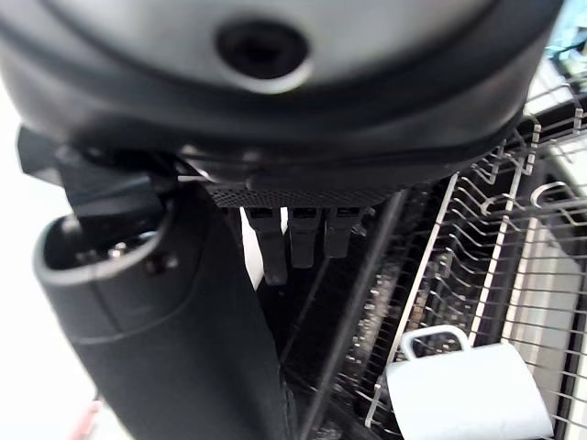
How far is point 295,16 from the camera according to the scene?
39 millimetres

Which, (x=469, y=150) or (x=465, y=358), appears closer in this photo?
(x=469, y=150)

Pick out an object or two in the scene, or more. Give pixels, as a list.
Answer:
- mug [467,399]

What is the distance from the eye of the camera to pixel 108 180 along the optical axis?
0.052m

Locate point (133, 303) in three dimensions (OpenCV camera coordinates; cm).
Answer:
(-2.9, 1.3, 5.1)

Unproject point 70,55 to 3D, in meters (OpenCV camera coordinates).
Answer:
(-0.032, -0.025, 0.040)

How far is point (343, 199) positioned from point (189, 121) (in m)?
0.058

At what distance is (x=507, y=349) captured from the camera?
221 millimetres

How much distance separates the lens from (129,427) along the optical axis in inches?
2.42

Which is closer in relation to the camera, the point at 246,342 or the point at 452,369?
the point at 246,342

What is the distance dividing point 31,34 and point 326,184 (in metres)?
0.059

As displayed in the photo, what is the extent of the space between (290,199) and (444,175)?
1.73 inches

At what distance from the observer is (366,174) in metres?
0.065

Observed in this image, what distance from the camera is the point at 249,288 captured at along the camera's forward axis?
0.257 feet

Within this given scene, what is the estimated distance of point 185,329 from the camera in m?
0.057

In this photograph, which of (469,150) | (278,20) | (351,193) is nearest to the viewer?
(278,20)

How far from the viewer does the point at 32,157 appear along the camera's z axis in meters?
0.050

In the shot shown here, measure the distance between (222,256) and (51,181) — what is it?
3.6 centimetres
